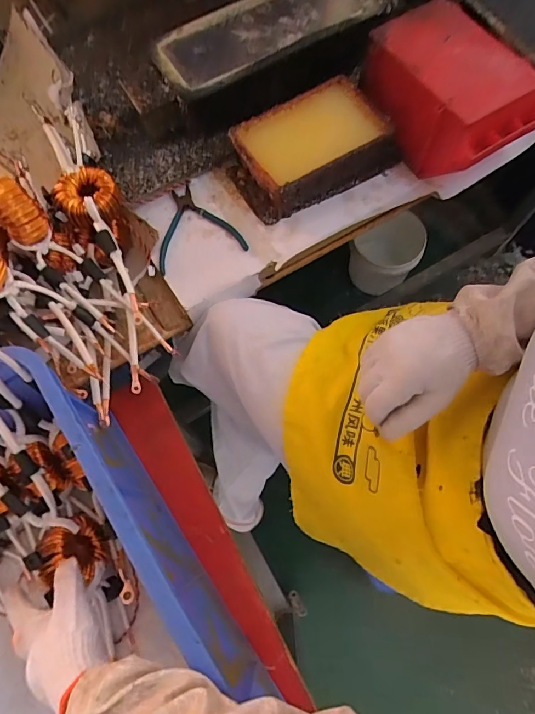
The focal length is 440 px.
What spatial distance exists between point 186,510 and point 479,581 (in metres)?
0.36

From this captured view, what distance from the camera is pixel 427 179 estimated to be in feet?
2.04

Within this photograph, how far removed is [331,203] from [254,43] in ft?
0.87

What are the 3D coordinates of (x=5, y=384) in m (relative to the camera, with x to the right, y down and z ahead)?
(-0.288, 0.030, 0.480)

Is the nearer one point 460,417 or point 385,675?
point 460,417

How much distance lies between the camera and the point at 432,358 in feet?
1.24

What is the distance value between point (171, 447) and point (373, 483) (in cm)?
29.5

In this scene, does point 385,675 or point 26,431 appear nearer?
point 26,431

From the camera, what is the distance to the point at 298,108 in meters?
0.61

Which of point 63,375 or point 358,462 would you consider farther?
point 63,375

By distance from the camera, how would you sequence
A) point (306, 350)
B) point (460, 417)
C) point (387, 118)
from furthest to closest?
point (387, 118) > point (306, 350) > point (460, 417)

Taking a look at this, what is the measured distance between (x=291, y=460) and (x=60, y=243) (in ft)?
1.37

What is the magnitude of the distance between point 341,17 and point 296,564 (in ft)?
4.28

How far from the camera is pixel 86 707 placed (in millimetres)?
313

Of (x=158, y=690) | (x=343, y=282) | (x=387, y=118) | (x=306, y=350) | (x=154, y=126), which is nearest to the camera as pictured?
(x=158, y=690)

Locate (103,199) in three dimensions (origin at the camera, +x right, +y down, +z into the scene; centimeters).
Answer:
(-21.3, -20.4, 56.6)

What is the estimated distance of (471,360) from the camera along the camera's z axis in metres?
0.38

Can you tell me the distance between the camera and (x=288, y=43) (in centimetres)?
62.3

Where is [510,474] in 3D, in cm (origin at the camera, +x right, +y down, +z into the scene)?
(15.1, 7.3, 27.1)

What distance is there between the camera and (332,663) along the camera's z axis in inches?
44.61

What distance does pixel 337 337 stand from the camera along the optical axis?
0.57 metres

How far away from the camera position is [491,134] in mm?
548

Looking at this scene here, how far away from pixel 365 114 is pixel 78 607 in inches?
26.46
